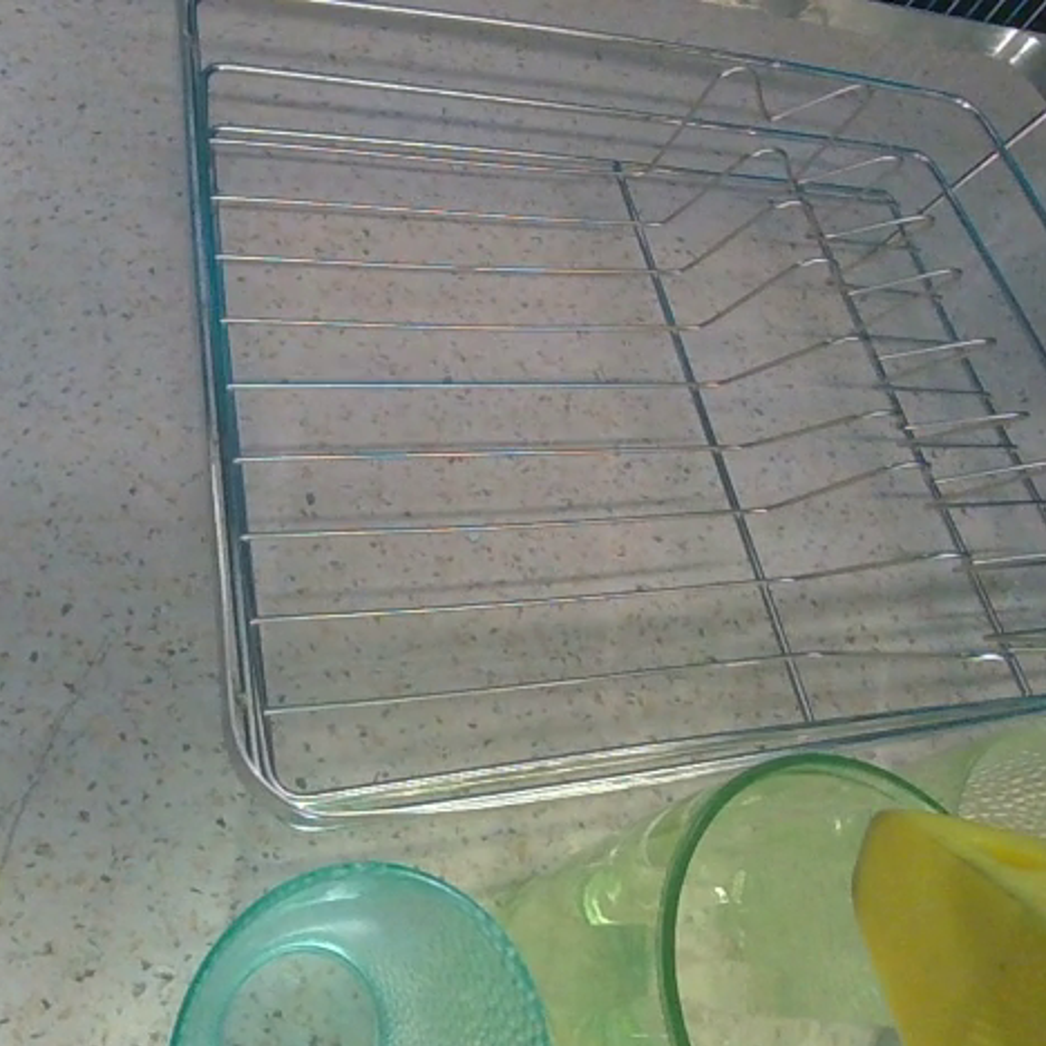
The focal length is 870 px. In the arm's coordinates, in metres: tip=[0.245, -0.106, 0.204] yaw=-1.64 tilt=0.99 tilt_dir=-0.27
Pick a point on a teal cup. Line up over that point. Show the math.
Teal cup: at (365, 984)
Going straight down, the gripper lands at: (283, 919)
Gap right in the image ≈ 0.038 m
Gap up in the image ≈ -0.011 m
Image right, in the arm's axes = (cos(yaw), sin(yaw)) = (cos(-1.64), sin(-1.64)) = (-0.069, -0.998)
Image up, in the arm's axes = (-sin(yaw), cos(yaw)) = (0.998, -0.069)
Move = gap right × image right + gap up × image up = 0.038 × (-0.069, -0.998) + (-0.011) × (0.998, -0.069) = (-0.014, -0.037) m
Target = tip + move = (0.245, -0.106) + (-0.014, -0.037) = (0.231, -0.143) m
Distance to move = √((-0.014)² + (-0.037)²) = 0.040 m
Lined up before the move (within 0.02 m)? 0.040 ≥ 0.02, so no
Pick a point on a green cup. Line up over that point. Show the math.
Green cup: at (765, 787)
Going straight down, the gripper lands at: (283, 919)
Gap right in the image ≈ 0.092 m
Gap up in the image ≈ 0.024 m
Image right, in the arm's axes = (cos(yaw), sin(yaw)) = (cos(-1.64), sin(-1.64)) = (-0.069, -0.998)
Image up, in the arm's axes = (-sin(yaw), cos(yaw)) = (0.998, -0.069)
Move = gap right × image right + gap up × image up = 0.092 × (-0.069, -0.998) + 0.024 × (0.998, -0.069) = (0.018, -0.093) m
Target = tip + move = (0.245, -0.106) + (0.018, -0.093) = (0.263, -0.199) m
Distance to move = √(0.018² + (-0.093)²) = 0.095 m
Lined up before the move (within 0.02 m)? 0.095 ≥ 0.02, so no
